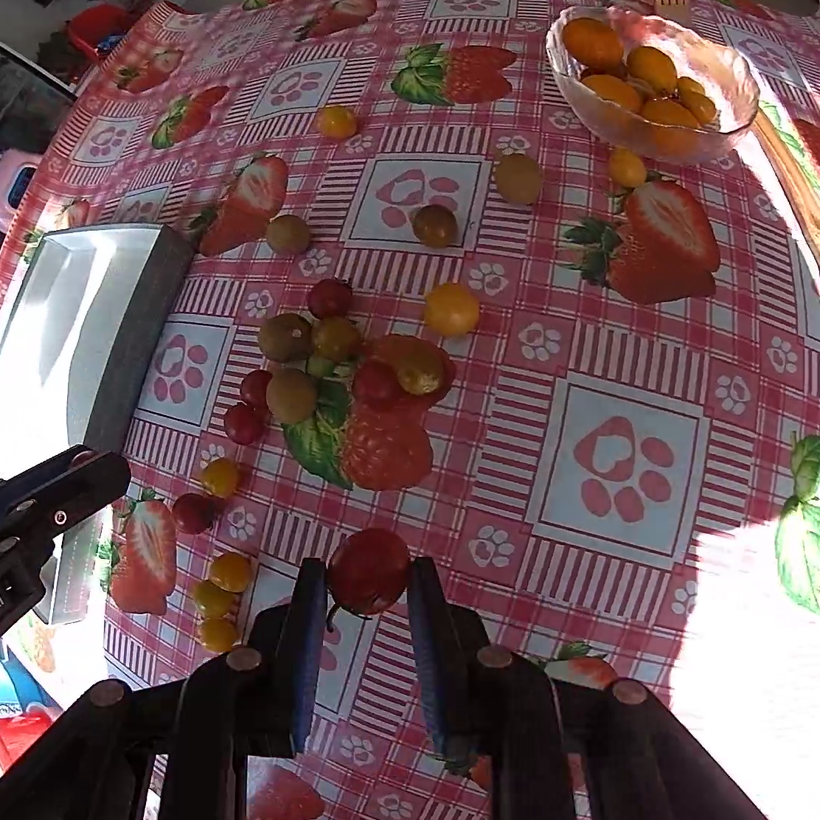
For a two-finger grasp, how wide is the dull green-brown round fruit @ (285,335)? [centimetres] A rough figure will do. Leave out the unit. 3
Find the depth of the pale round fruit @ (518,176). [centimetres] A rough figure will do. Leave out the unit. 18
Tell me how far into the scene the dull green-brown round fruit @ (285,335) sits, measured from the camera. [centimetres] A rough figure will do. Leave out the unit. 21
